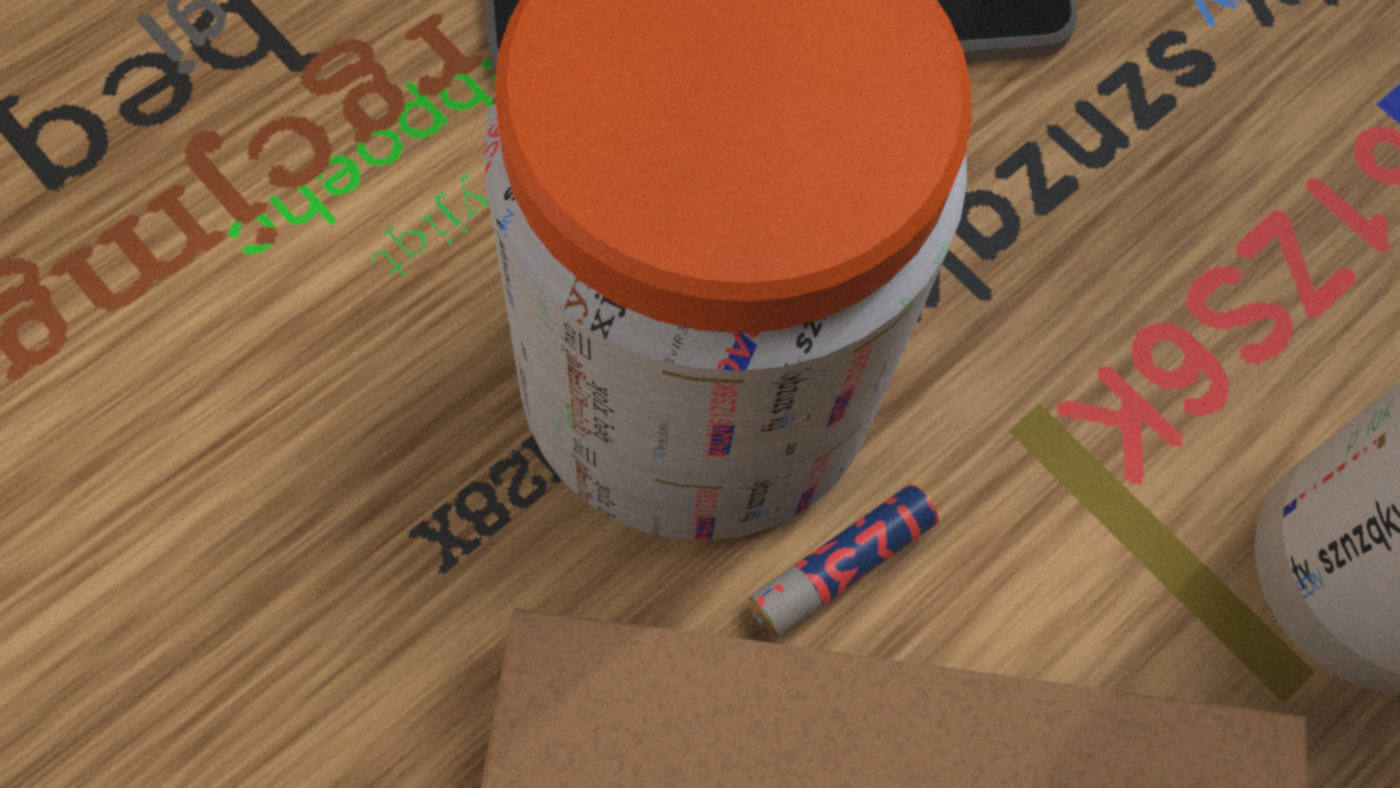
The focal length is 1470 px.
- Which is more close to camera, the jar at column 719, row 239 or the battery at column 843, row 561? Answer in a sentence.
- The closer one is the jar.
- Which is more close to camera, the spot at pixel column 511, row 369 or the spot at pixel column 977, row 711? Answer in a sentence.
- The closer one is the spot at pixel column 977, row 711.
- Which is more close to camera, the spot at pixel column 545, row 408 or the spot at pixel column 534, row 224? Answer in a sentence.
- The closer one is the spot at pixel column 534, row 224.
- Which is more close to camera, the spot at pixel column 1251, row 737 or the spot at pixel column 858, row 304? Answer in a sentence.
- The closer one is the spot at pixel column 858, row 304.
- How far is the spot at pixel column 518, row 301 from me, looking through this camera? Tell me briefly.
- Maybe 25.0 cm.
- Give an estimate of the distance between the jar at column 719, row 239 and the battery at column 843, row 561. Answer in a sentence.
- They're about 11.3 cm apart.
